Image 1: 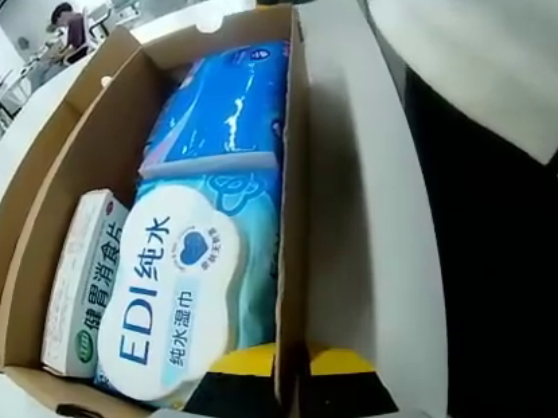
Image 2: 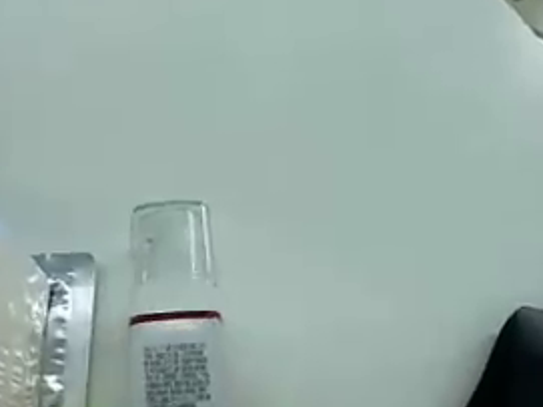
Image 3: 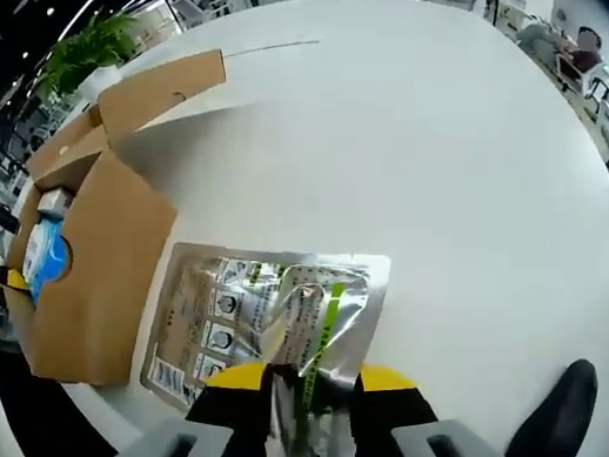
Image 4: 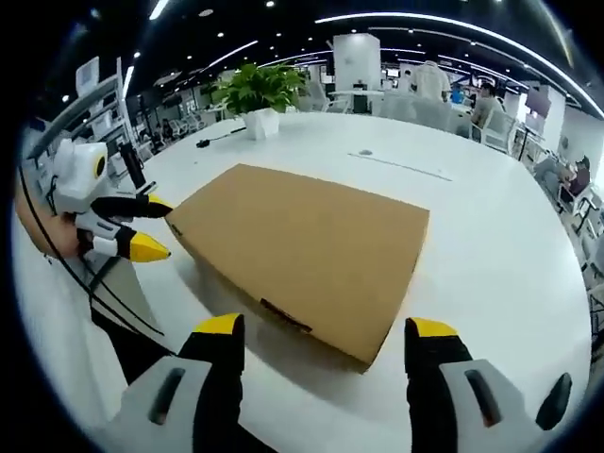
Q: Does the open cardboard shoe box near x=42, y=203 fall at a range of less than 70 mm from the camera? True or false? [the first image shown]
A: false
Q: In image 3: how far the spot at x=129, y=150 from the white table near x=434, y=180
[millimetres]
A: Measured in 3D, the distance from the spot at x=129, y=150 to the white table near x=434, y=180 is 376 mm.
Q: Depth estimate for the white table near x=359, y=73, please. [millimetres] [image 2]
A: The camera sees the white table near x=359, y=73 at a depth of 232 mm.
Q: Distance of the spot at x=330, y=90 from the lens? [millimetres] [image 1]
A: The distance from the camera to the spot at x=330, y=90 is 260 mm.
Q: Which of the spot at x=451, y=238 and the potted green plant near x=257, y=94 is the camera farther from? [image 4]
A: Comparing the spot at x=451, y=238 with the potted green plant near x=257, y=94, the object at greater depth is the potted green plant near x=257, y=94.
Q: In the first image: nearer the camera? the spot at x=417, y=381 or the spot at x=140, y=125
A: Of the two, the spot at x=417, y=381 and the spot at x=140, y=125, the one nearest the camera is the spot at x=417, y=381.
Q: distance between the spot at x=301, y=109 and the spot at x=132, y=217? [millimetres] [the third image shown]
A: Taking depth into account, the spot at x=301, y=109 and the spot at x=132, y=217 are 180 mm apart.
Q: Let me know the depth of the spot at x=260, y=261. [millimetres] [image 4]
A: As far as I can tell, the spot at x=260, y=261 is 149 mm from the camera.
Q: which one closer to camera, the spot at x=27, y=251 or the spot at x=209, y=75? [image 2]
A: Of the spot at x=209, y=75 and the spot at x=27, y=251, the one nearer the lens is the spot at x=27, y=251.
